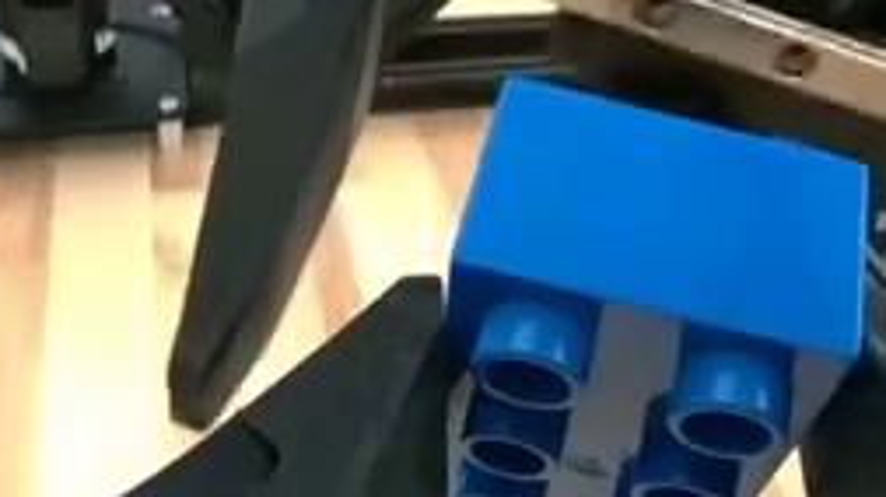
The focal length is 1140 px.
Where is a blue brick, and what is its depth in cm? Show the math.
Pixel: (656, 250)
Edges: (449, 315), (820, 405)
Span in pixels = √((820 − 449)² + (405 − 315)²) = 382 px
Actual span ≈ 3.0 cm
Depth = focal length × actual span / span in pixels = 1140 × 3.0 / 382 = 9.0 cm
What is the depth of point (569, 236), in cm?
8.9
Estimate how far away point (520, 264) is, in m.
0.087
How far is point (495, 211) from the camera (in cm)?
9.0
